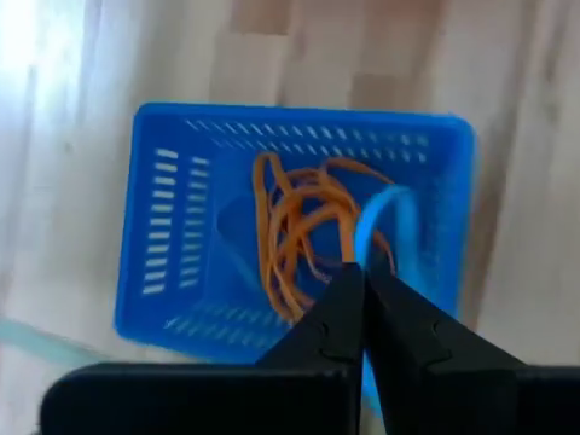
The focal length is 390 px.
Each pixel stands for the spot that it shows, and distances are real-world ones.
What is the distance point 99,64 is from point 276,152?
148 millimetres

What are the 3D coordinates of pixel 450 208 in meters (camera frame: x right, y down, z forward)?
(0.063, -0.004, 0.149)

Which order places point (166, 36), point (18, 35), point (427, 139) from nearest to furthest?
point (427, 139) < point (166, 36) < point (18, 35)

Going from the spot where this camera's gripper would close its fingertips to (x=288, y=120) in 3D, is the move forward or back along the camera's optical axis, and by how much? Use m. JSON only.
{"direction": "forward", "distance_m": 0.065}

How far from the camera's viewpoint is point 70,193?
0.282 m

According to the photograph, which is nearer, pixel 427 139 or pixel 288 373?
pixel 288 373

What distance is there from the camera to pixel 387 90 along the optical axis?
207mm

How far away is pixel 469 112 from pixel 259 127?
0.107 metres

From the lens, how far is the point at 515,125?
185 millimetres

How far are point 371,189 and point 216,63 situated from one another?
12.3 centimetres

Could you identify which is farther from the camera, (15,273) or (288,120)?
(15,273)

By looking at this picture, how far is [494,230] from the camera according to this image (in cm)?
18.9

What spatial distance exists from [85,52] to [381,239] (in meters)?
0.235

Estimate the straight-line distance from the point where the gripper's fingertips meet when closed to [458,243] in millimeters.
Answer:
61

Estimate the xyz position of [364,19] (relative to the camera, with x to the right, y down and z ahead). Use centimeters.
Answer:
(4.1, -10.8, 21.2)

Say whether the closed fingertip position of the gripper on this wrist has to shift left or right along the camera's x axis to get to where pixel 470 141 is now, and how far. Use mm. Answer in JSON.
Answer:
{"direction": "right", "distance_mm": 49}

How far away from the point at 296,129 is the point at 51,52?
21.2cm

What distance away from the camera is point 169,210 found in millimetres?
221

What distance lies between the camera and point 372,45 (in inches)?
8.27

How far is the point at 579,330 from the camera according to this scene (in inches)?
6.93

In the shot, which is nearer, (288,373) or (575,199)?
(288,373)

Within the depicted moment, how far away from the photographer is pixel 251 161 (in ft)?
0.746

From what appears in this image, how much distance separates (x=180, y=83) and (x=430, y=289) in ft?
0.635

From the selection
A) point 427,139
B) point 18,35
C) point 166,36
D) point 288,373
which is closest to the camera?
point 288,373

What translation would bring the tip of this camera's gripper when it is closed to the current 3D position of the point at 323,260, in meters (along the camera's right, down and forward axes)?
(-0.002, 0.003, 0.105)

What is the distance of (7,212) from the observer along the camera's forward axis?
0.302 metres

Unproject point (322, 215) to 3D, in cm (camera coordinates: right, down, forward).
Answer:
(1.7, -0.1, 20.7)
